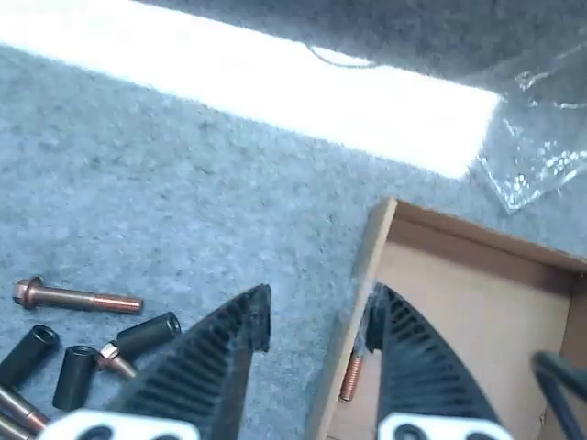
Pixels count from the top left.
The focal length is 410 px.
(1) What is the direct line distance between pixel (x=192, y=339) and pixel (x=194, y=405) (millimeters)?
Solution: roughly 21 mm
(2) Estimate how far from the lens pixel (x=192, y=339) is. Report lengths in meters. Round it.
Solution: roughly 0.10 m
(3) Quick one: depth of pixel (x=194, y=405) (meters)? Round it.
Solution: roughly 0.08 m
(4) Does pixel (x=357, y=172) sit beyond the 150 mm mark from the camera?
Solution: yes
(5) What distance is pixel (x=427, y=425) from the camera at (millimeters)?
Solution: roughly 73 mm
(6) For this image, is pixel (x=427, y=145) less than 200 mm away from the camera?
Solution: no
